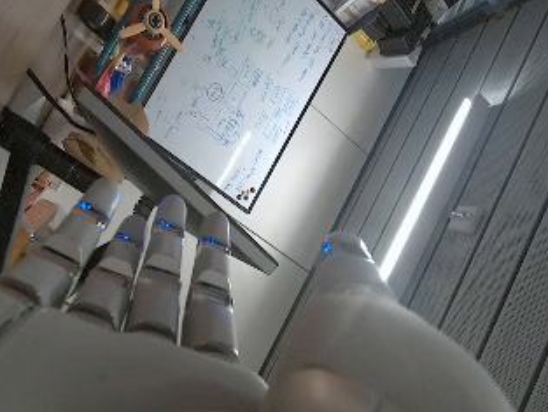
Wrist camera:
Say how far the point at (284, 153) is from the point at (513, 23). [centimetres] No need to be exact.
132 centimetres.
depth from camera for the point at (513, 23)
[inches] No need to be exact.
89 inches.
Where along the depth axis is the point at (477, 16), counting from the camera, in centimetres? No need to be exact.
247 centimetres.
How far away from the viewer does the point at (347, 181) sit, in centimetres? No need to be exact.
266 centimetres.
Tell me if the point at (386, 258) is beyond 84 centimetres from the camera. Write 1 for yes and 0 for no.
1
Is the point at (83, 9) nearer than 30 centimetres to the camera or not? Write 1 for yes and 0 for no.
0
